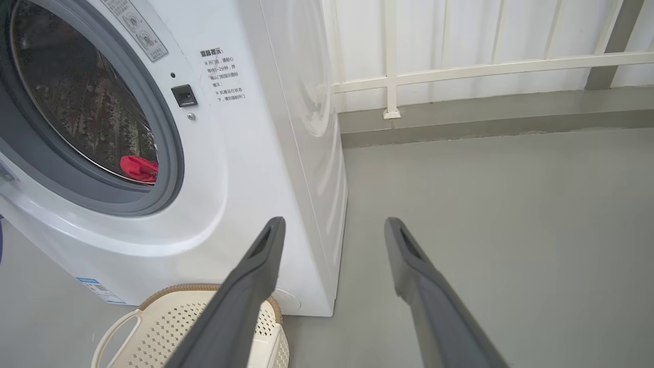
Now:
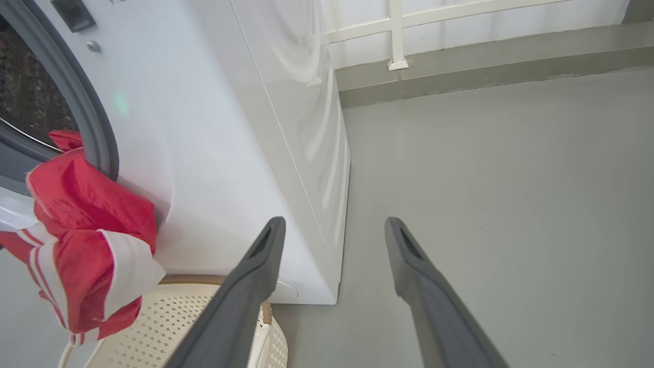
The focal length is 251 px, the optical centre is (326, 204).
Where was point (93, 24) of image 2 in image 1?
[195, 103]
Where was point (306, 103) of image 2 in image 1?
[319, 152]
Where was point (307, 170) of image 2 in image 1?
[318, 203]
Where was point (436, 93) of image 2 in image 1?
[424, 141]
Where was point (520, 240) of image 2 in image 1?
[488, 269]
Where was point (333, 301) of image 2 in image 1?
[330, 314]
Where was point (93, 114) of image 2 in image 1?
[174, 155]
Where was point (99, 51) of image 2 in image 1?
[194, 119]
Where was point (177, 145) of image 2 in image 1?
[235, 181]
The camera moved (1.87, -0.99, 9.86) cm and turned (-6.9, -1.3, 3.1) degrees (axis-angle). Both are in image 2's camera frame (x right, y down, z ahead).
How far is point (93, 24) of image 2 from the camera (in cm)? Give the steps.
In image 1: (195, 103)
Lens distortion: too large to triangulate
Estimated depth ~ 16.8 cm
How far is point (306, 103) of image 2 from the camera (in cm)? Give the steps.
In image 1: (319, 152)
Lens distortion: small
With the camera's turn undone = (319, 152) rotated by (6.9, 1.3, -3.1) degrees = (321, 120)
Shift in y = 120 - 103 = 17 px
Pixels from centre = 120 - 204 = -84 px
Depth = (focal length * move down - pixels from centre * move ahead) / shift = (251 * (-0.99) - (-84) * 9.86) / 17 = (-248.49 - (-828.24)) / 17 = 579.75 / 17 = 34.1 cm
